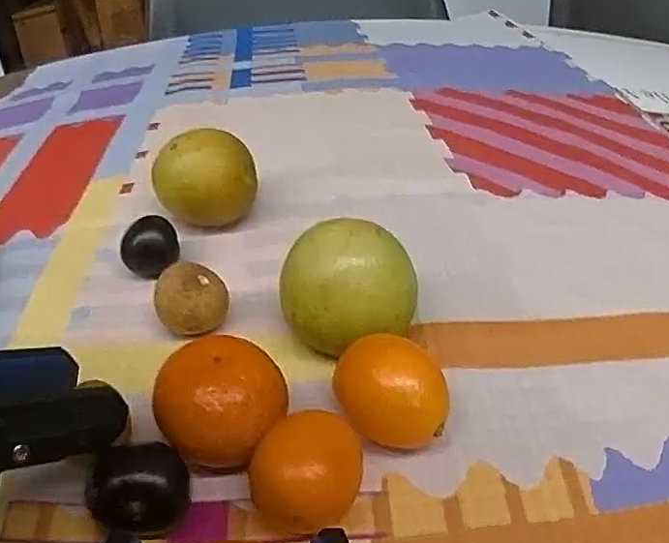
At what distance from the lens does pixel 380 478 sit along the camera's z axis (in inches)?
6.72

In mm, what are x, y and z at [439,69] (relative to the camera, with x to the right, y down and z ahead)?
(96, -179, 501)

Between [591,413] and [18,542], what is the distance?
7.60 inches

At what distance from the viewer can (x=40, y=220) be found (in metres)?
0.31

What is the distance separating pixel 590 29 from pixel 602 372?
0.80 metres

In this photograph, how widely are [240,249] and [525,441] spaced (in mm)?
151

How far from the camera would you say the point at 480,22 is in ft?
2.20

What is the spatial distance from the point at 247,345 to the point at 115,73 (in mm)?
477

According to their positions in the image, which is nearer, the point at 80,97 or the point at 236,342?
the point at 236,342

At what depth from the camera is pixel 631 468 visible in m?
0.17

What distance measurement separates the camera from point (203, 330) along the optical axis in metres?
0.22

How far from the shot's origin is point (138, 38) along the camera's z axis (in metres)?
1.29

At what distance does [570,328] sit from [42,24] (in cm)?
137.8

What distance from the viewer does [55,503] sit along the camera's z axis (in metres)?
0.16

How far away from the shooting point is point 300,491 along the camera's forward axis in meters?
0.14

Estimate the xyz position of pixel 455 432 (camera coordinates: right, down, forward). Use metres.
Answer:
(0.040, 0.050, 0.185)

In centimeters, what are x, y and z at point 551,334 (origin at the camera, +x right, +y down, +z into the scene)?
(8.6, 2.1, 22.4)

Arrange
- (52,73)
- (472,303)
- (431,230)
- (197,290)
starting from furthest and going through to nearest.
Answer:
(52,73) > (431,230) > (472,303) > (197,290)

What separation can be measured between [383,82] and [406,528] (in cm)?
38.3

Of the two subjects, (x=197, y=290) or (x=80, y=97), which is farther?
(x=80, y=97)

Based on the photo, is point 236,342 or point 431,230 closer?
point 236,342

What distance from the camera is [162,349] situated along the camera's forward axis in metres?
0.22

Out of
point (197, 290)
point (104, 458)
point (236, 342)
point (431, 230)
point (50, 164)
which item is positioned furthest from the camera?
point (50, 164)
